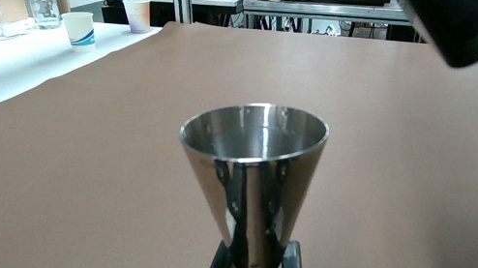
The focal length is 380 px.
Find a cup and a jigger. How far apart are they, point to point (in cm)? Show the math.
Cup: pixel (78, 22), depth: about 88.0 cm
Jigger: pixel (228, 138), depth: about 12.9 cm
Gap in the image plane: about 53.3 cm
Depth gap = 88.0 - 12.9 = 75.1 cm
Straight-line distance = sqrt(gap in the image plane^2 + depth gap^2) = sqrt(53.3^2 + 75.1^2) = 92.1 cm
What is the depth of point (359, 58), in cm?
88.5
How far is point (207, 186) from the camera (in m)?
0.107
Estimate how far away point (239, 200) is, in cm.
10.5
